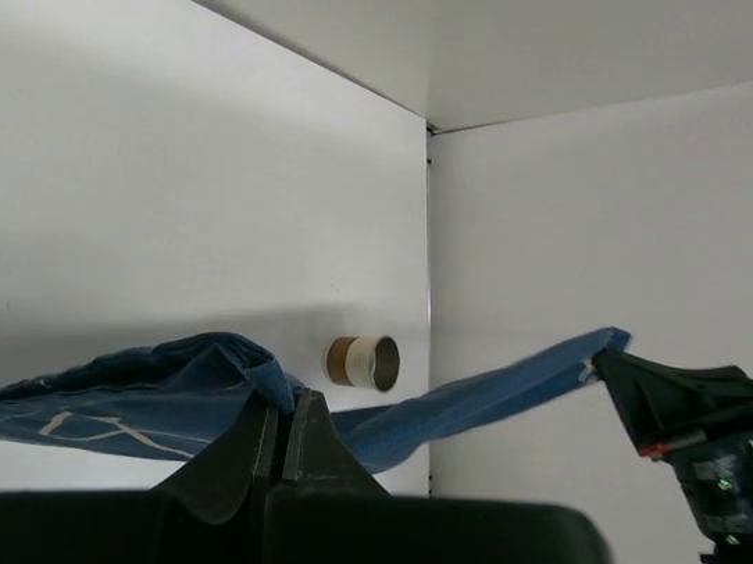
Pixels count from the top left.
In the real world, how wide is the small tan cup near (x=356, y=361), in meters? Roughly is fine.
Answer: It's about 0.07 meters across.
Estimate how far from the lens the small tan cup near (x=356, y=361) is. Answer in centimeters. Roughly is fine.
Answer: Looks like 72 centimeters.
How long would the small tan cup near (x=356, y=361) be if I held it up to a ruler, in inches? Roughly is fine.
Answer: Looks like 4 inches.
